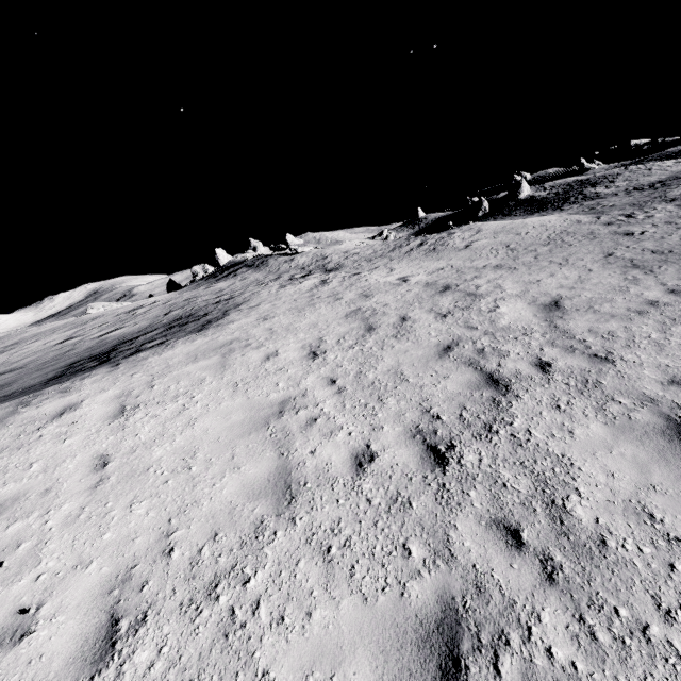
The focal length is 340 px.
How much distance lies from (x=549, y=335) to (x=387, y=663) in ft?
23.5

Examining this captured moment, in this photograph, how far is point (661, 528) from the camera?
11.4ft

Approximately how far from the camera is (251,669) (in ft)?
9.52

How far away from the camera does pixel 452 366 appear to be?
23.0ft

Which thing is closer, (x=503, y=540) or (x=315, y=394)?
(x=503, y=540)

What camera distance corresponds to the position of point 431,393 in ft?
20.5

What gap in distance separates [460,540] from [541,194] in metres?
61.9

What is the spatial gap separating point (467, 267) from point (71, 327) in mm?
23776

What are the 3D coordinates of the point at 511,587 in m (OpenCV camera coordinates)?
(1.60, 2.32, 3.19)

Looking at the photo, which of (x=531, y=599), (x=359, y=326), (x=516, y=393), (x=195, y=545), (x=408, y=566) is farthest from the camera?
(x=359, y=326)

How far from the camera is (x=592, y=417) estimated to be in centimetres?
504

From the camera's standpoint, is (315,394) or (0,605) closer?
(0,605)

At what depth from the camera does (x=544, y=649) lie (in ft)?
9.06

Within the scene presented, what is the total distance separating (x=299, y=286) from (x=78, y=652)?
1623 cm

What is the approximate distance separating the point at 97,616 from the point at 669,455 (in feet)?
22.0

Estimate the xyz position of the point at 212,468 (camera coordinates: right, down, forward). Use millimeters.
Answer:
(-1917, 1917, 5090)

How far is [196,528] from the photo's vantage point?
421 cm

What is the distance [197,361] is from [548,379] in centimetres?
769

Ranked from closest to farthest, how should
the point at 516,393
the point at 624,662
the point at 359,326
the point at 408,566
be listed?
the point at 624,662 → the point at 408,566 → the point at 516,393 → the point at 359,326

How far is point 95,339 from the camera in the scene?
1658 cm

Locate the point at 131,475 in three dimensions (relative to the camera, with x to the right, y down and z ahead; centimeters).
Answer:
(-318, 205, 518)

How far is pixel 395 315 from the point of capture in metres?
10.5

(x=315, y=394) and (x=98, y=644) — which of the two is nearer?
(x=98, y=644)
